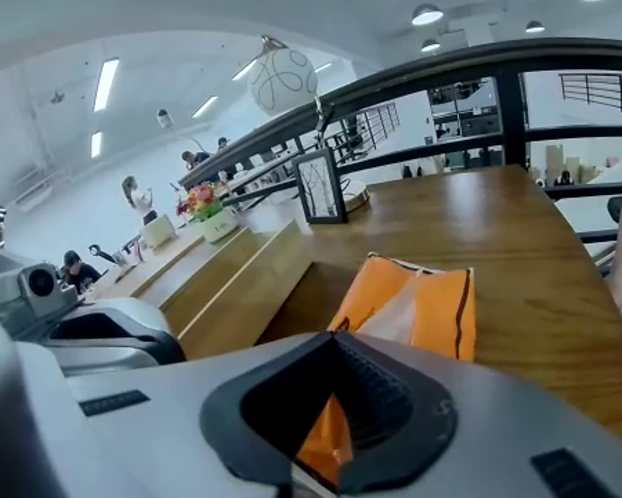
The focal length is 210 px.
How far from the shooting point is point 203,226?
666 millimetres

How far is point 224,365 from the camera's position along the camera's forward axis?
0.243 ft

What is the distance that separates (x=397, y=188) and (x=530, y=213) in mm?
282

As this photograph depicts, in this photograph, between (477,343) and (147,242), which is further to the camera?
(147,242)

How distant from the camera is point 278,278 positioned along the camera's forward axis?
28.1cm

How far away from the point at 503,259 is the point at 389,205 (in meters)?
0.246

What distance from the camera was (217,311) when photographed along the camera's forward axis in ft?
0.687

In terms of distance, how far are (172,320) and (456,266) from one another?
1.221ft

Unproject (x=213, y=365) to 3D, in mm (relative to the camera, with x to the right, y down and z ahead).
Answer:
(-38, 45, 73)

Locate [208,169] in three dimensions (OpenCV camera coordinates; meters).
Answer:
(-0.514, -0.382, 0.946)

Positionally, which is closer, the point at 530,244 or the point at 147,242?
the point at 530,244

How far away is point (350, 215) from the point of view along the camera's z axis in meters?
0.431

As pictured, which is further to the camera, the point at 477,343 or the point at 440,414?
the point at 477,343

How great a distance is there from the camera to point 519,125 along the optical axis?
0.310 meters

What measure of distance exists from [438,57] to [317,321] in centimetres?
59.4

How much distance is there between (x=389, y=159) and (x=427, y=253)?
40.5 centimetres

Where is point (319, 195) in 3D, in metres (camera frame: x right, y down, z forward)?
(0.018, -0.112, 0.429)

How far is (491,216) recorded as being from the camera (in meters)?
0.240

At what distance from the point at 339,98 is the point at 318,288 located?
0.497m

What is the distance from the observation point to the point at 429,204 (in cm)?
33.9

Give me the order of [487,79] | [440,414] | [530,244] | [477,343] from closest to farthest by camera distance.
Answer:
[440,414] < [477,343] < [530,244] < [487,79]

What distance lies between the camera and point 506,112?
313mm

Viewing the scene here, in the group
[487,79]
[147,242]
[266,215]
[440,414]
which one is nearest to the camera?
[440,414]
